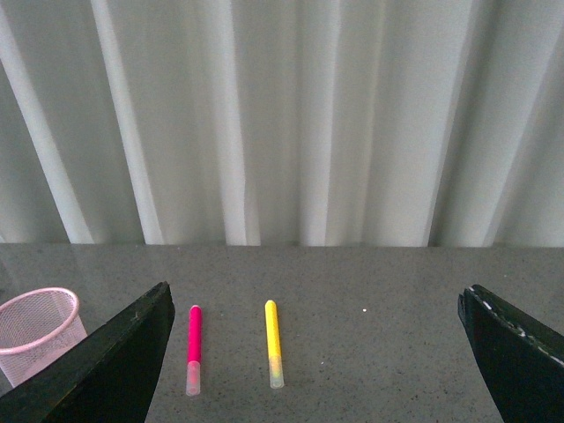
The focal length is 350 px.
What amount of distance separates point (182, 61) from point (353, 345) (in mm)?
480

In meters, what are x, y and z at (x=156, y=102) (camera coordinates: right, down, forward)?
(-0.196, -0.176, 0.544)

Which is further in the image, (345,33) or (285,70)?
(285,70)

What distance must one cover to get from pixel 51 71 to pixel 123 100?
0.386 ft

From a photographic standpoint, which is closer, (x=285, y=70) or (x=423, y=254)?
(x=285, y=70)

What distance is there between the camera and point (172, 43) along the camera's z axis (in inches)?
20.45

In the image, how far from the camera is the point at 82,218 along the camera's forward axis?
0.636 m

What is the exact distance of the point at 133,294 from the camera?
1.751 ft

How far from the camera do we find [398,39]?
1.641ft

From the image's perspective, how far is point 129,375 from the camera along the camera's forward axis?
7.7 cm

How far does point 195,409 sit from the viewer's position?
1.220ft

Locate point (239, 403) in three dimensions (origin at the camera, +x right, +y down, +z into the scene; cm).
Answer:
(-4.7, 20.3, 37.7)

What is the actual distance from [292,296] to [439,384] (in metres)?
0.221

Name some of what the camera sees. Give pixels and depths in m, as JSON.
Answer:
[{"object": "pink pen", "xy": [192, 348], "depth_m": 0.429}, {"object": "cup", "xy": [35, 330], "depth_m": 0.391}]

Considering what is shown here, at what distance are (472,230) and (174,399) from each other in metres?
0.560

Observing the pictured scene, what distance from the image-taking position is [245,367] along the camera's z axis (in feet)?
1.363

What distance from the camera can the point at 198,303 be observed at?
1.689 feet

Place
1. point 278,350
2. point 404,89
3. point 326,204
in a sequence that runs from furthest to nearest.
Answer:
1. point 326,204
2. point 404,89
3. point 278,350
